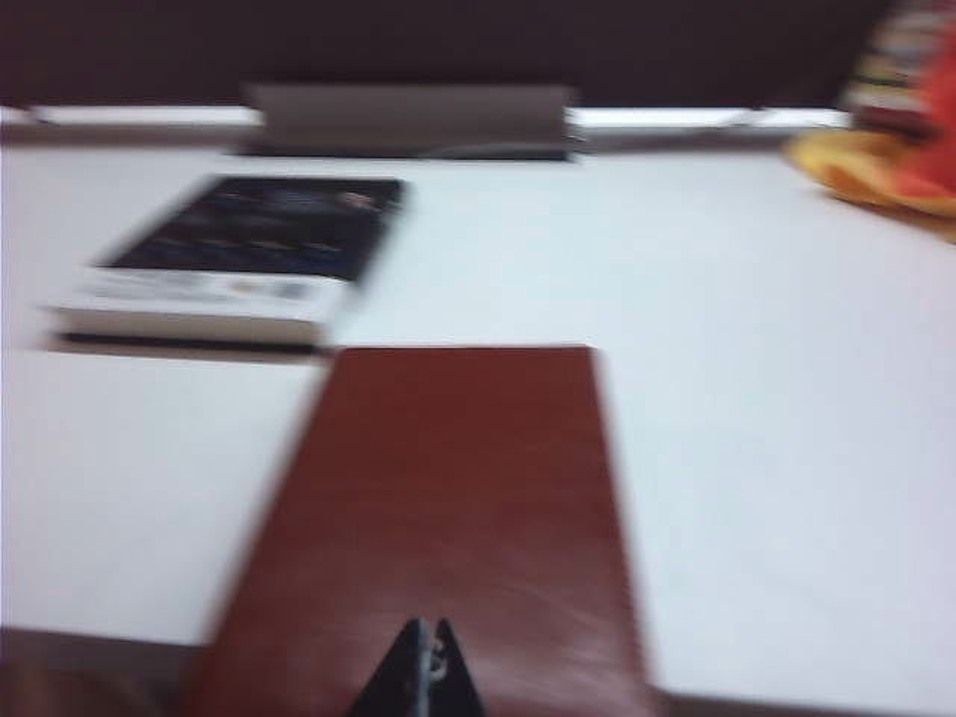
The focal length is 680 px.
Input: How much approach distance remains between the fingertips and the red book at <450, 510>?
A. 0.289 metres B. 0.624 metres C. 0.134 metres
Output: C
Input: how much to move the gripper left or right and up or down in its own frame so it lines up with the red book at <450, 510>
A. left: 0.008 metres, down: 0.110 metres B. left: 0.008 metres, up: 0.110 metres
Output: A
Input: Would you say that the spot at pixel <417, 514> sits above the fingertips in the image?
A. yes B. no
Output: A
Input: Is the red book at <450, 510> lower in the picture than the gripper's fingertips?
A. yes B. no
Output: B
